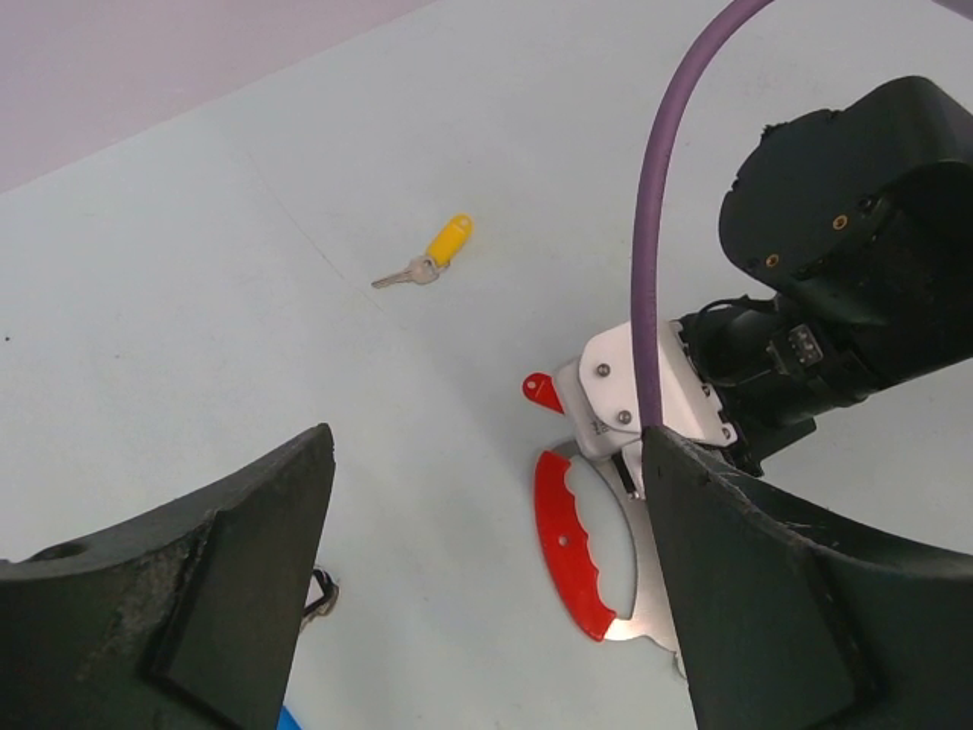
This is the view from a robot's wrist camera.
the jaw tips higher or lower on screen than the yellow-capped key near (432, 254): Lower
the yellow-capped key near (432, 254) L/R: Left
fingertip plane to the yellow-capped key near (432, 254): 0.288 m
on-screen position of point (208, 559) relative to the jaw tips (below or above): Below
